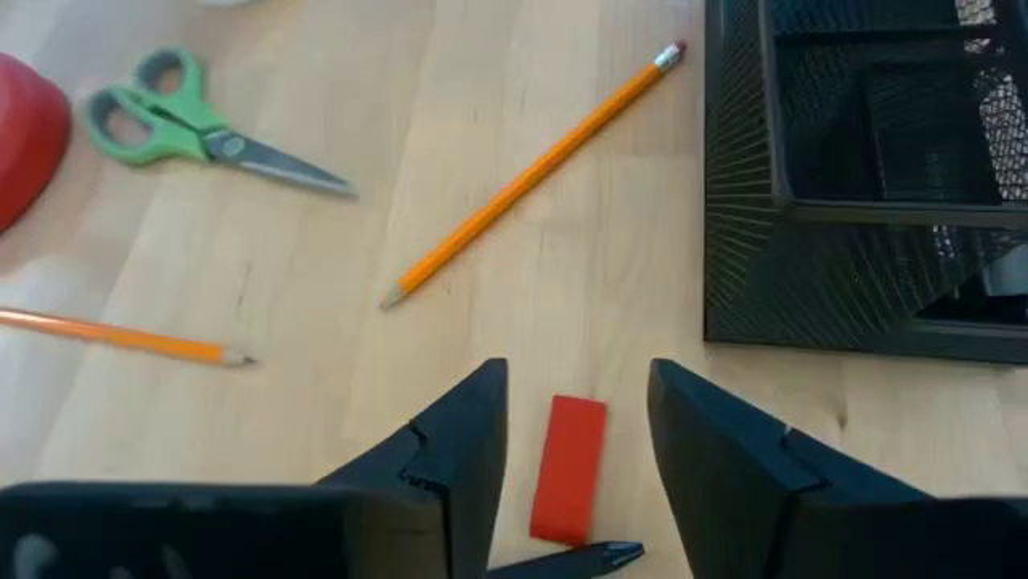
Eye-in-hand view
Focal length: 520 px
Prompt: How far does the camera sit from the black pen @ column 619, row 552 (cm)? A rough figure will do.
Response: Estimated at 18cm.

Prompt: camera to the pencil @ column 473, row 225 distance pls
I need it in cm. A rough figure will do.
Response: About 23cm from the camera.

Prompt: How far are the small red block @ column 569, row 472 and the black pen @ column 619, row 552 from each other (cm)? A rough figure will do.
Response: About 3cm apart.

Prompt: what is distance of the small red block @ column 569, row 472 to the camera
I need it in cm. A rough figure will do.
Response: It's 19cm away.

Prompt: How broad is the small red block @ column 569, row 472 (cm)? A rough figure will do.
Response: About 2cm, judging by the image.

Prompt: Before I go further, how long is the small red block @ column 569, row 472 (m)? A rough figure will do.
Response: I'd guess 0.05m.

